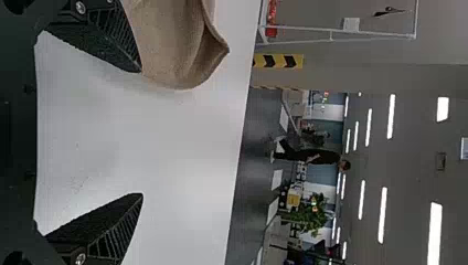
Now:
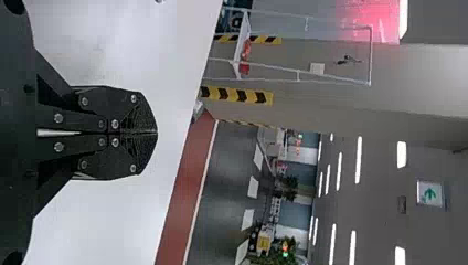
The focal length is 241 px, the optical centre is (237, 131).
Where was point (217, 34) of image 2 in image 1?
out of view
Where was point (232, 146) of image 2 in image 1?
[259, 111]
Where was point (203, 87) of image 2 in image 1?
hidden
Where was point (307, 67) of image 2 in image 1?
[340, 23]
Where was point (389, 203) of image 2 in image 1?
[425, 159]
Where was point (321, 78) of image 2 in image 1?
[358, 36]
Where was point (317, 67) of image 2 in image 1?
[351, 22]
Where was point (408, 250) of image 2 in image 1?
[446, 205]
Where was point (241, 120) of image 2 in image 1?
[268, 86]
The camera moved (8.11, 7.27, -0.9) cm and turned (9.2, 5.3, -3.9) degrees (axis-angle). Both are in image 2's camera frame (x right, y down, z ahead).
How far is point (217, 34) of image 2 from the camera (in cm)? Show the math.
Match in image 1: out of view, so can't triangulate
Depth: about 255.1 cm
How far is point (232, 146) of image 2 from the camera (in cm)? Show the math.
Match in image 1: (259, 111)
Lens distortion: small
Without the rotation = (259, 111) rotated by (-9.2, -5.3, 3.9) degrees = (237, 151)
Parallax in x = 237 - 232 = 5 px, too small to triangulate
Depth: about 431.6 cm
